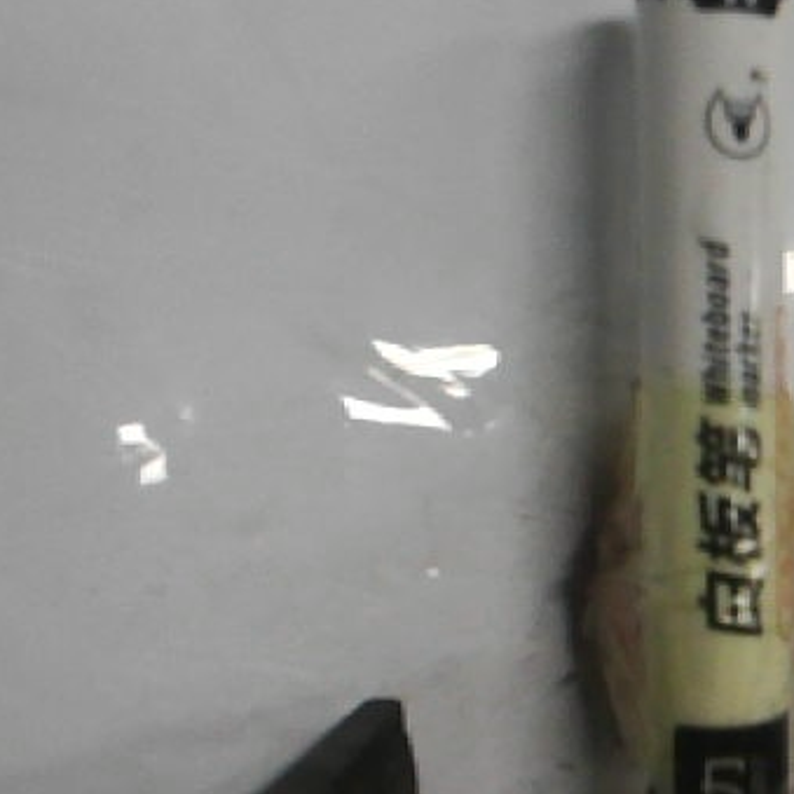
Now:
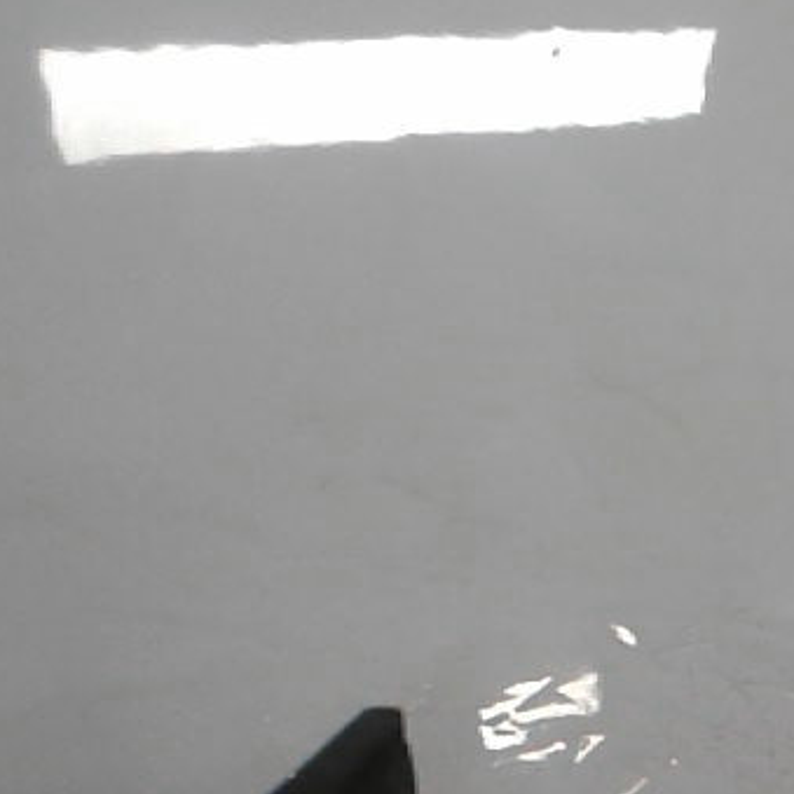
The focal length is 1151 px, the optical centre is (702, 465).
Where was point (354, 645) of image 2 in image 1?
out of view
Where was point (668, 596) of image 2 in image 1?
[426, 266]
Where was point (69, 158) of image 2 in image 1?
out of view
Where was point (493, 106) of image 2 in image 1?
out of view
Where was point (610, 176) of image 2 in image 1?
out of view
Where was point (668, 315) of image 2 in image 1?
out of view
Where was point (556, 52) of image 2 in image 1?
out of view
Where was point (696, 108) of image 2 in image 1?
out of view
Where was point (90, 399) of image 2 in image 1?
out of view
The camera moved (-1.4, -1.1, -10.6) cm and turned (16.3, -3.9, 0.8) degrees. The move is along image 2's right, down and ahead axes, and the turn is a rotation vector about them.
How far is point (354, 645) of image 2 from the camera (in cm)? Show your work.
In image 1: out of view, so can't triangulate
Estimated depth: about 20.6 cm
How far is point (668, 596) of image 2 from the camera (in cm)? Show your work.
In image 1: (426, 266)
Lens distortion: small
With the camera's turn undone = (426, 266) rotated by (-16.3, 3.9, -0.8) degrees = (510, 600)
Parallax in x = 510 - 668 = -158 px
Pixels from centre = 510 - 702 = -192 px
Depth = (focal length * move right - pixels from centre * move ahead) / parallax = (1151 * (-1.4) - (-192) * (-10.6)) / (-158) = (-1611.4 - 2035.2) / (-158) = -3646.6 / (-158) = 23.1 cm
